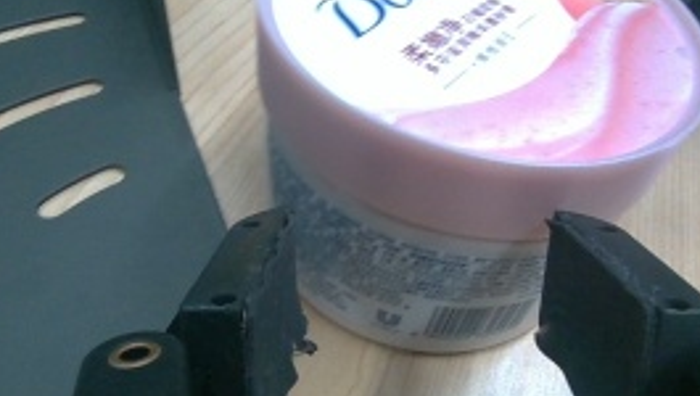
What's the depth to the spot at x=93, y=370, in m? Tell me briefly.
About 0.067 metres.
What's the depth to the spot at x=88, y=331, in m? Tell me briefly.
About 0.139 metres.
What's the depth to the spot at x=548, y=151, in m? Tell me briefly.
About 0.096 metres.
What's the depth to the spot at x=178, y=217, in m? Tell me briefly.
About 0.164 metres.
